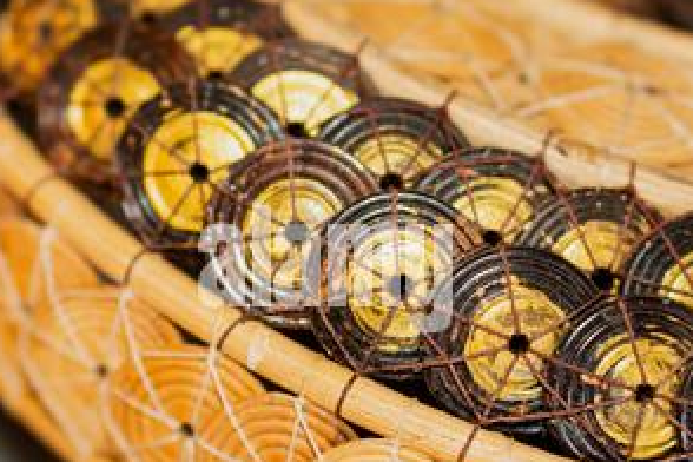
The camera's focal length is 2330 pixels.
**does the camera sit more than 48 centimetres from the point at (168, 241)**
No.

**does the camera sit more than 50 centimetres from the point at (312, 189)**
No.

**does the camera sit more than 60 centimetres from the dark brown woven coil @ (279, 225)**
No.

